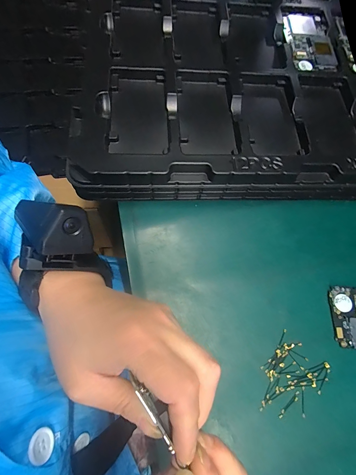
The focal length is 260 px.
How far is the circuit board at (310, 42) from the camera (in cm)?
38.1
